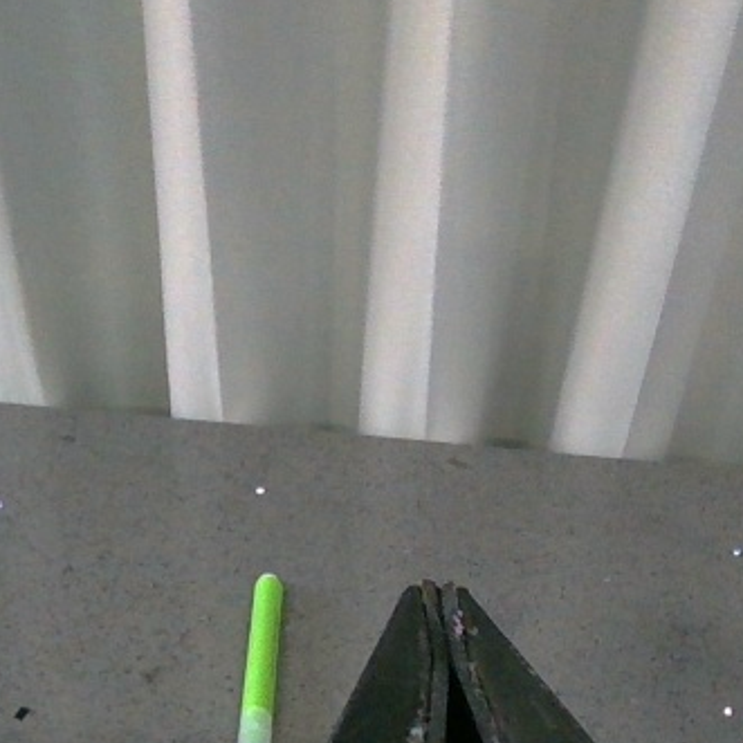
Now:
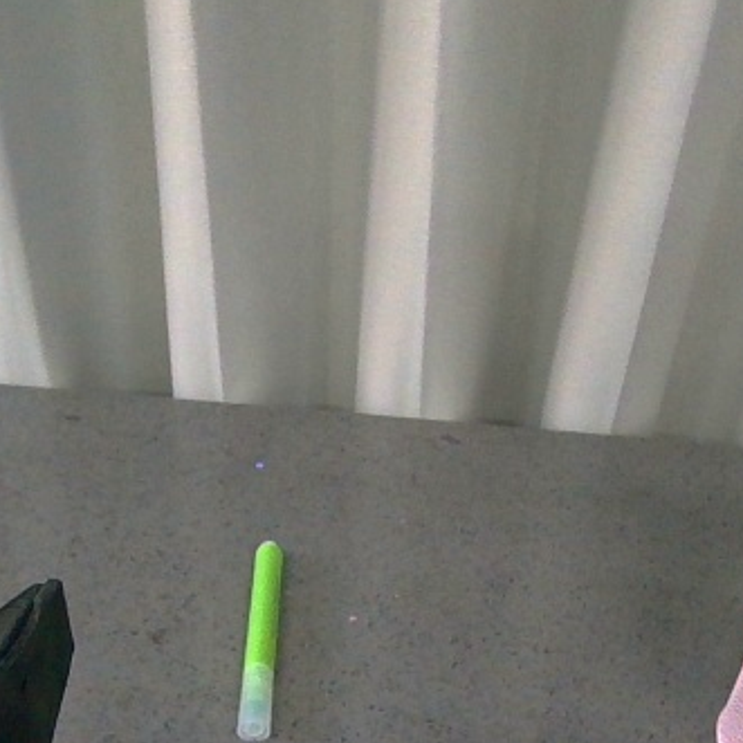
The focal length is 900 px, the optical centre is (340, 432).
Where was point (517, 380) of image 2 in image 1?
[526, 401]
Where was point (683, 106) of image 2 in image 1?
[702, 122]
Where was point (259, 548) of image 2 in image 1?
[258, 581]
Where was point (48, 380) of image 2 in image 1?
[42, 398]
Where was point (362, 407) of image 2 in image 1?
[366, 428]
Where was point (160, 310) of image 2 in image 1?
[158, 327]
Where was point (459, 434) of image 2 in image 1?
[466, 457]
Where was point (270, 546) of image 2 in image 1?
[270, 579]
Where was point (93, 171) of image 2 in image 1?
[89, 184]
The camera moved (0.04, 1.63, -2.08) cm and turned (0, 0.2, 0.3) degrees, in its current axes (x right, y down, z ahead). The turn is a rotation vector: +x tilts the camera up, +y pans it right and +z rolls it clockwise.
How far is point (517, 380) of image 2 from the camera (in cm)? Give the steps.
In image 1: (526, 401)
Lens distortion: small
With the camera's turn undone = (526, 401) rotated by (0, -0.2, -0.3) degrees = (523, 400)
Shift in y = 400 - 380 = 20 px
Pixels from centre = 400 - 432 = -32 px
Depth = (focal length * move down - pixels from centre * move ahead) / shift = (900 * 1.63 - (-32) * (-2.08)) / 20 = (1467 - 66.56) / 20 = 1400.44 / 20 = 70.0 cm
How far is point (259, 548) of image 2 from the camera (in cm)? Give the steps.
In image 1: (258, 581)
Lens distortion: small
With the camera's turn undone = (258, 581) rotated by (0, -0.2, -0.3) degrees = (256, 581)
Shift in y = 581 - 548 = 33 px
Pixels from centre = 581 - 432 = 149 px
Depth = (focal length * move down - pixels from centre * move ahead) / shift = (900 * 1.63 - 149 * (-2.08)) / 33 = (1467 - (-309.92)) / 33 = 1776.92 / 33 = 53.8 cm
